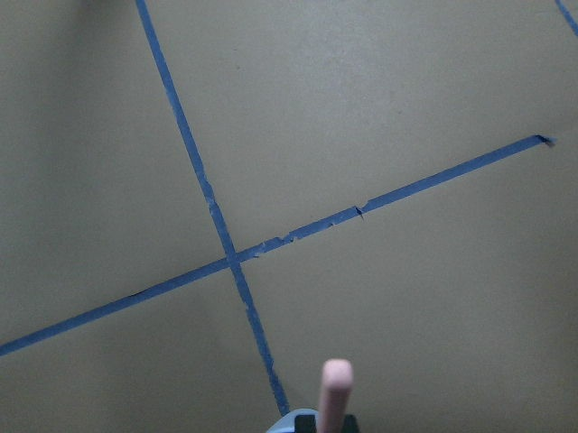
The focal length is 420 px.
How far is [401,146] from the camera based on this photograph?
399 mm

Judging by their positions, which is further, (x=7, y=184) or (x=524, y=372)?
(x=7, y=184)

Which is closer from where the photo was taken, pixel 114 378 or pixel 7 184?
pixel 114 378

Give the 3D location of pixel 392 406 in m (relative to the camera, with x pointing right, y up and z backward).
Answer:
(0.087, -0.163, -0.354)

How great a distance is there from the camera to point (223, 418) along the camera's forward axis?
0.365 meters

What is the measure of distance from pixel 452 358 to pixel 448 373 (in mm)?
13

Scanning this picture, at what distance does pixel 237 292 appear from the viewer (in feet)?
1.267

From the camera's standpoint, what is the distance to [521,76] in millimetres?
402

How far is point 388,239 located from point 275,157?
0.133 metres

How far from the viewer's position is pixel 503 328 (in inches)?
14.12

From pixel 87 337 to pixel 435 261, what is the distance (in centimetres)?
32.9

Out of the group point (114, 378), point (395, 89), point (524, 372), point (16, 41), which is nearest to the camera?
point (524, 372)

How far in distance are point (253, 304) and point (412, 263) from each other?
0.149 meters

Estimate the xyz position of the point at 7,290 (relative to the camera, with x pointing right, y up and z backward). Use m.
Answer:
(-0.276, -0.074, -0.407)

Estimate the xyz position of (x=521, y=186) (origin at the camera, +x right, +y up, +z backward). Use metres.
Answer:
(0.211, 0.026, -0.381)

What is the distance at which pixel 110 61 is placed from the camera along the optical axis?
1.471 ft

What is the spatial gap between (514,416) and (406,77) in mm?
319

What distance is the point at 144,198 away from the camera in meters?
0.413

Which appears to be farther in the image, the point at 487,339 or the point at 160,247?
the point at 160,247

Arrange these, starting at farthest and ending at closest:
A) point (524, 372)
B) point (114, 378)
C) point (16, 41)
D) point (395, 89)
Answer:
point (16, 41)
point (395, 89)
point (114, 378)
point (524, 372)

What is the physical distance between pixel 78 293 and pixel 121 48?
10.31 inches

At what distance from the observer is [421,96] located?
1.337 ft

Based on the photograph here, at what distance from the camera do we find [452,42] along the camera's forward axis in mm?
416
